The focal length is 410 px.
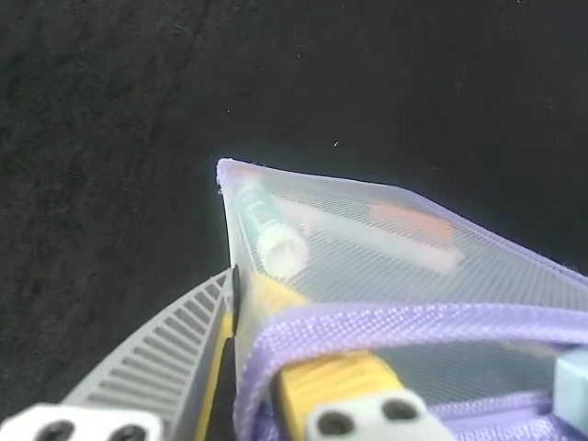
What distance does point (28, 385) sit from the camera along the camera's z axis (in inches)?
10.45

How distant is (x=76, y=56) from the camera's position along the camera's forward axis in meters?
0.287

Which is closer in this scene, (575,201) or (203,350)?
(203,350)

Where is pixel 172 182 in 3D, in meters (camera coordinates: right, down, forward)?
(-0.084, -0.026, 0.289)

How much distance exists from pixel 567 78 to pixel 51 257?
41.3 centimetres

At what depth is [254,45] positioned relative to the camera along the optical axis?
304mm

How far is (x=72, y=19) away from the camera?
289mm

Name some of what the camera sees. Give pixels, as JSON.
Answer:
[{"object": "pouch", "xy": [385, 265]}]

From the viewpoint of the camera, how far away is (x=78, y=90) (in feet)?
0.936

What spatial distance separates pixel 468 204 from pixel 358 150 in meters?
0.095

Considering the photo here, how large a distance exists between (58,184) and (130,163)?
48mm

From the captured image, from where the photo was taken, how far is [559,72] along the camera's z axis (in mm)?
339

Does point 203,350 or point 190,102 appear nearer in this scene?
point 203,350

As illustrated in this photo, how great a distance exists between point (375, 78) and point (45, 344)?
0.294 meters

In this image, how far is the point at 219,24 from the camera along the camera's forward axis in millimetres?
302

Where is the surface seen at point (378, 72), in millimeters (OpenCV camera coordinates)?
(65, -111, 315)

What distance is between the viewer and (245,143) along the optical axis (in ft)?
0.976
